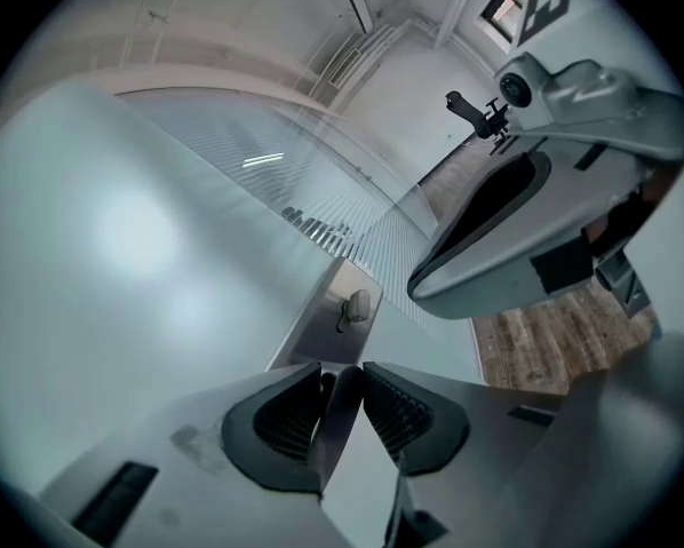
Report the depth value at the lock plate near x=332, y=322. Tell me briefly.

The lock plate near x=332, y=322 sits 5.3 in from the camera.

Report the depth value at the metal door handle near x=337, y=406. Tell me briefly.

The metal door handle near x=337, y=406 sits 3.5 in from the camera.

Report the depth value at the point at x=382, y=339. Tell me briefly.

The point at x=382, y=339 sits 15.3 in from the camera.

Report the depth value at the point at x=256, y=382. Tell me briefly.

The point at x=256, y=382 sits 2.5 in from the camera.

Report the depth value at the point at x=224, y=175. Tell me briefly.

The point at x=224, y=175 sits 13.8 in from the camera.

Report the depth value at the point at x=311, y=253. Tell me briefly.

The point at x=311, y=253 sits 16.1 in from the camera.

